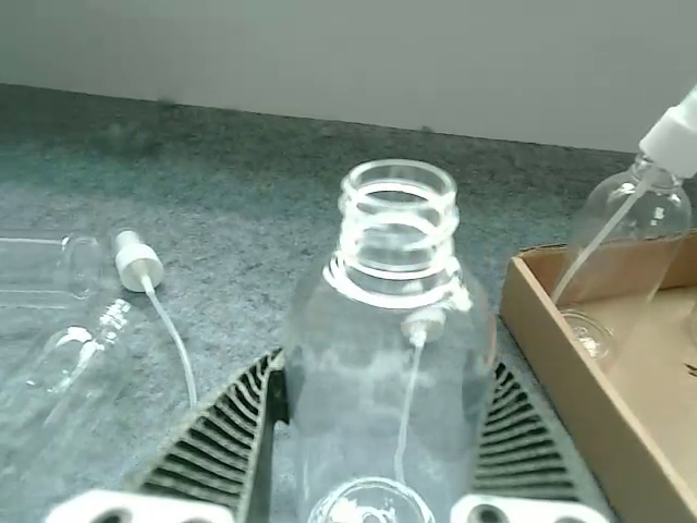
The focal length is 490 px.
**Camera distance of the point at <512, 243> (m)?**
Somewhere near 0.328 m.

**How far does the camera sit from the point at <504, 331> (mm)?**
Close to 270 mm.

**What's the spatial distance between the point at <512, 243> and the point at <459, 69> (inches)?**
Roughly 6.7 in in a straight line.

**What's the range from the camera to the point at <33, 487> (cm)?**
The camera is 19.8 cm from the point at <33, 487>.

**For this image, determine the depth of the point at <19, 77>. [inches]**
I'd estimate 19.0 in.

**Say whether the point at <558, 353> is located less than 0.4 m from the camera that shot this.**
yes

